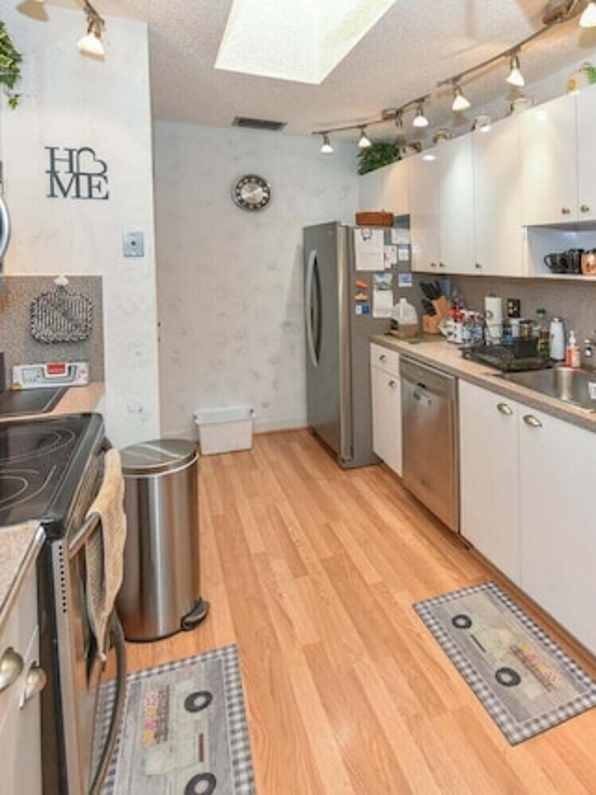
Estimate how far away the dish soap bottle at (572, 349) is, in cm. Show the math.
Opposite edges: (573, 330), (573, 368)
Real span ≈ 17.9 cm
Apparent span = 368 − 330 = 38 px
Focal length ≈ 590 px
Distance = focal length × real span ÷ apparent span = 590 × 17.9 ÷ 38 = 277.9 cm
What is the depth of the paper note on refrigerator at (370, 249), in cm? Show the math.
Opposite edges: (370, 227), (370, 271)
Real span ≈ 29.7 cm
Apparent span = 271 − 227 = 44 px
Distance = focal length × real span ÷ apparent span = 590 × 29.7 ÷ 44 = 398.2 cm
